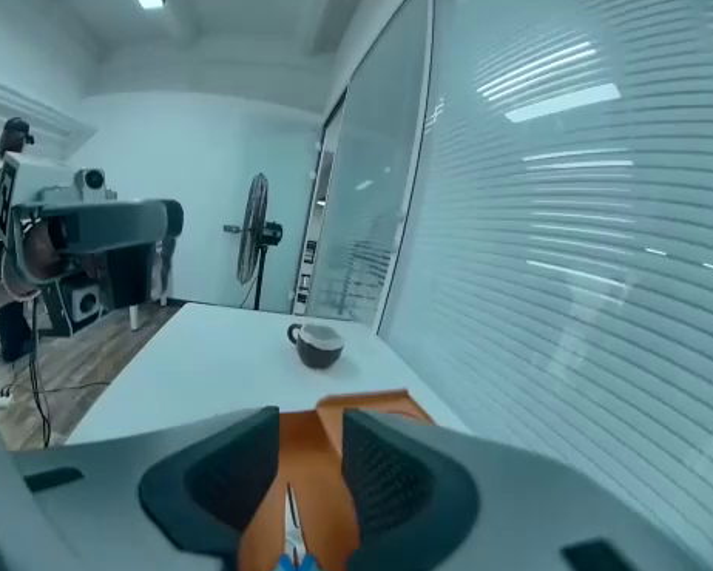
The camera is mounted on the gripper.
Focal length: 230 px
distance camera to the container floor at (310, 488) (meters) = 0.203
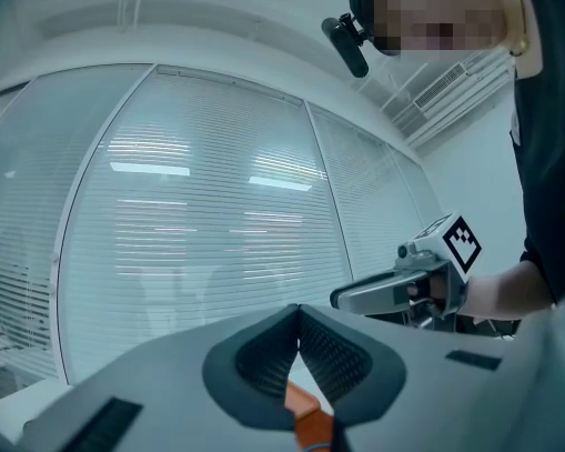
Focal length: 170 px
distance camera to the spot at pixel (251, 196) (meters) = 0.625
